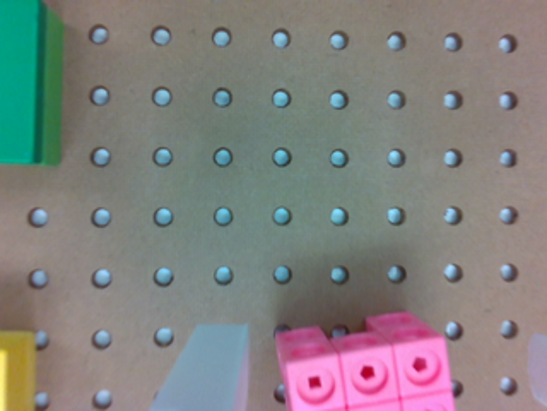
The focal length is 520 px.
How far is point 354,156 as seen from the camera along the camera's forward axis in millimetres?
229

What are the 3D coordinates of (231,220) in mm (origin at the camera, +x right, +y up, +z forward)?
(-19, -7, 225)

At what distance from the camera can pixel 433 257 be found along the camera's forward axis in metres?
0.232

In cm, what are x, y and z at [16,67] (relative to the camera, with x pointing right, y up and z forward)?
(-9.2, 4.9, 18.8)

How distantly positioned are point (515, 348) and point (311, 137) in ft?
0.429

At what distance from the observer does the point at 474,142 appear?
0.234 meters

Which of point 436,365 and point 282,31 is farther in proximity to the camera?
point 282,31

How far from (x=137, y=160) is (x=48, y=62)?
4.9 centimetres

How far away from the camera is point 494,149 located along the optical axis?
234 mm

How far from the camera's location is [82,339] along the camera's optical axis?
220mm

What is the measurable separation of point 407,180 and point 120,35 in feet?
0.450

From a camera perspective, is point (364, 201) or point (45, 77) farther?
point (364, 201)

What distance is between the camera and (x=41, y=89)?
195 mm

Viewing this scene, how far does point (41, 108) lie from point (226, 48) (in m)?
0.078

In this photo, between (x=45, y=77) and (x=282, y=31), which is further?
(x=282, y=31)

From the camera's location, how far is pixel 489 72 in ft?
0.768

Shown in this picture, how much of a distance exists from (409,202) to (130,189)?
0.120 meters

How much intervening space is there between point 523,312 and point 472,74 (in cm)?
10.8

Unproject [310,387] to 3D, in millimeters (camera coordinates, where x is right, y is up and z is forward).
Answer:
(13, -67, 193)

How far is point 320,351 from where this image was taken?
0.193 metres

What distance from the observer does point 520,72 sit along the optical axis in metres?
0.235
